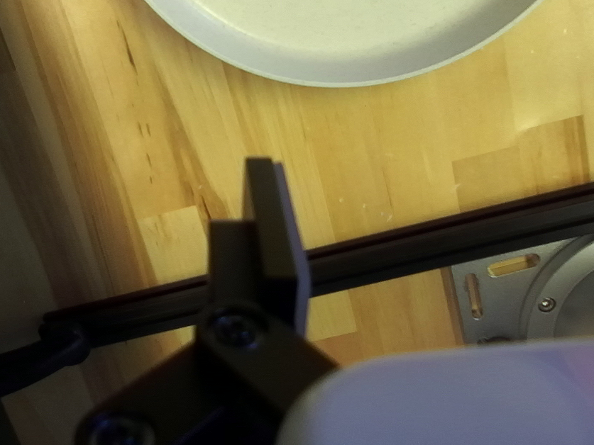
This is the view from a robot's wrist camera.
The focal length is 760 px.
Compute the depth of pixel column 301, row 355 in camera coordinates. 10.0 centimetres
For this image, determine the depth of pixel column 62, row 383. 45.3 centimetres
Find the distance between pixel column 1, row 296 and the camera. 42.6 centimetres
How far off is pixel column 5, row 180 from whoever took this picture? 39.8 centimetres
